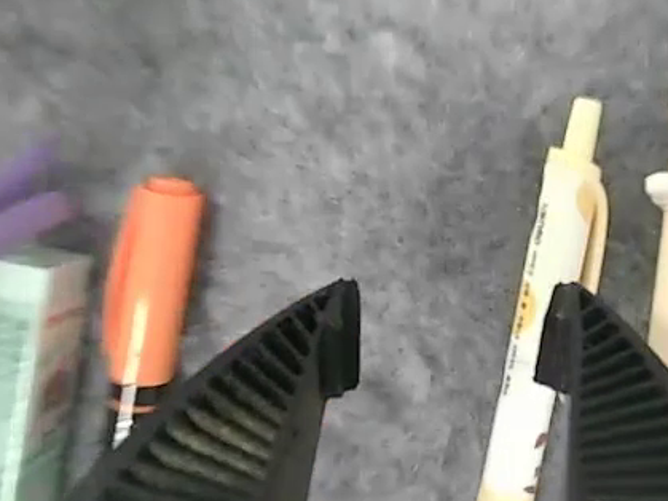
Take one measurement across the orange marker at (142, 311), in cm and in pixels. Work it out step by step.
Real size ≈ 1.7 cm
Opposite edges: (103, 304), (184, 319)
Size in the image = √((184 − 103)² + (319 − 304)²) = 82 px
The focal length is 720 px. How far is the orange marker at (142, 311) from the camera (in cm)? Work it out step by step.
Depth = focal length × real size / size in the image = 720 × 1.7 / 82 = 14.9 cm
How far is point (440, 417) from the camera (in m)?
0.148
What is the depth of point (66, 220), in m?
0.153
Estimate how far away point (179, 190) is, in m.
0.143
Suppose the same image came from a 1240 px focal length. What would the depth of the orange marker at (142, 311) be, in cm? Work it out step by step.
Depth = focal length × real size / size in the image = 1240 × 1.7 / 82 = 25.7 cm
